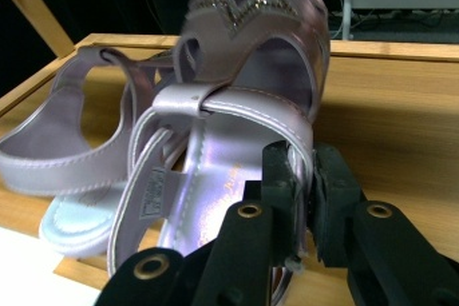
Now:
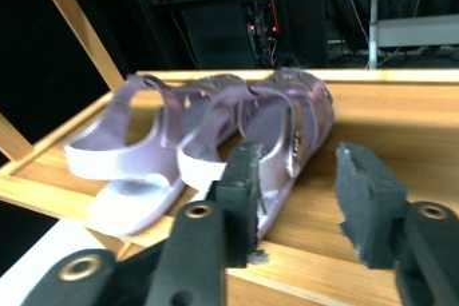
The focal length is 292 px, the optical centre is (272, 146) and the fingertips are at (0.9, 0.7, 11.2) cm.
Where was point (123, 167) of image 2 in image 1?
[83, 177]
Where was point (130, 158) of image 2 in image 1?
[91, 165]
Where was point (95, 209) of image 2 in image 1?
[48, 223]
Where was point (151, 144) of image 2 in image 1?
[120, 144]
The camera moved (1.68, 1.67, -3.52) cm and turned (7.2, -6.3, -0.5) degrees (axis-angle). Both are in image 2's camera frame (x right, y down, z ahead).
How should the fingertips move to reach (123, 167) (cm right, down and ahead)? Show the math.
Match in image 1: (83, 177)
Lens distortion: small
With the camera's turn undone = (83, 177) rotated by (-7.2, 6.3, 0.5) degrees = (122, 210)
Disparity in y = 210 - 167 = 43 px
Pixels from centre = 210 - 146 = 64 px
Depth = (focal length * move down - pixels from centre * move ahead) / disparity = (292 * 1.67 - 64 * (-3.52)) / 43 = (487.64 - (-225.28)) / 43 = 712.92 / 43 = 16.6 cm
Right of the camera = (x - centre x) * depth / focal length = (123 - 272) * 16.6 / 292 = -8.5 cm
Down from the camera = (y - centre y) * depth / focal length = (167 - 146) * 16.6 / 292 = 1.2 cm
From the fingertips = (right, down, depth) - fingertips = (-8.5, 1.2, 16.6) - (0.9, 0.7, 11.2) = (-9.4, 0.5, 5.4) cm
Between the fingers? no
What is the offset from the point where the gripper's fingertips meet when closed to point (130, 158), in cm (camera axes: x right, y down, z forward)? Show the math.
Match in image 1: (91, 165)
Lens distortion: small
With the camera's turn undone = (91, 165) rotated by (-7.2, 6.3, 0.5) degrees = (130, 199)
Disparity in y = 199 - 158 = 41 px
Pixels from centre = 199 - 146 = 53 px
Depth = (focal length * move down - pixels from centre * move ahead) / disparity = (292 * 1.67 - 53 * (-3.52)) / 41 = (487.64 - (-186.56)) / 41 = 674.2 / 41 = 16.4 cm
Right of the camera = (x - centre x) * depth / focal length = (130 - 272) * 16.4 / 292 = -8.0 cm
Down from the camera = (y - centre y) * depth / focal length = (158 - 146) * 16.4 / 292 = 0.7 cm
From the fingertips = (right, down, depth) - fingertips = (-8.0, 0.7, 16.4) - (0.9, 0.7, 11.2) = (-8.9, 0.0, 5.2) cm
Between the fingers? no
